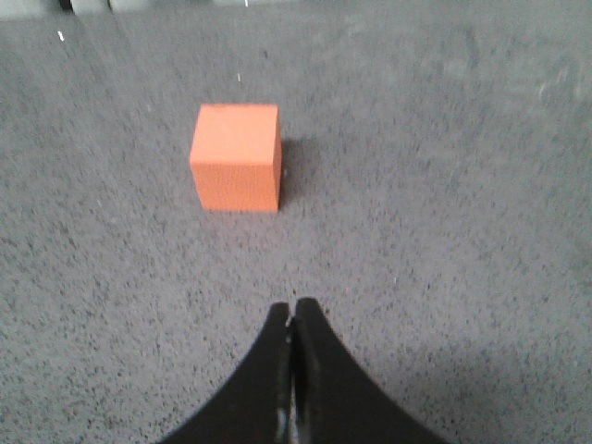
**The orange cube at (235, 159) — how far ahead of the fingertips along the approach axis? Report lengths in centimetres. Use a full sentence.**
The forward offset of the orange cube at (235, 159) from the gripper's fingertips along the approach axis is 21.3 centimetres.

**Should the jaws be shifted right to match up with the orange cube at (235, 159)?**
No

